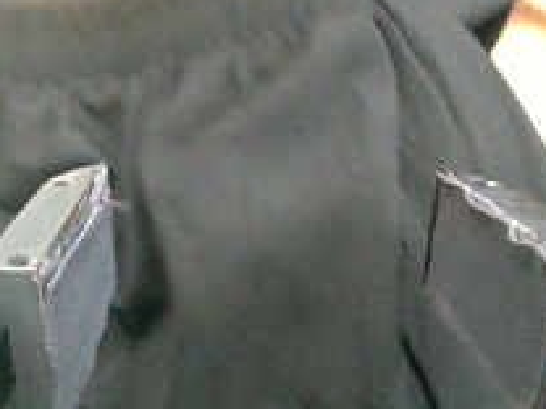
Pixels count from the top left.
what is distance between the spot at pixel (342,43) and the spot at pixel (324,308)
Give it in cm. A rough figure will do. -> 7
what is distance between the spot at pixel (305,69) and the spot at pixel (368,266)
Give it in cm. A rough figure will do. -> 5
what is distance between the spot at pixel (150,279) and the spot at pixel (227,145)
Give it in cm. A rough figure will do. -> 4
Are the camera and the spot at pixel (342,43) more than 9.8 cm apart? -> Yes.
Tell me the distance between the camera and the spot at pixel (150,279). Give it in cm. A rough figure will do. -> 15
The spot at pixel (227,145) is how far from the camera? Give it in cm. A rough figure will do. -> 15
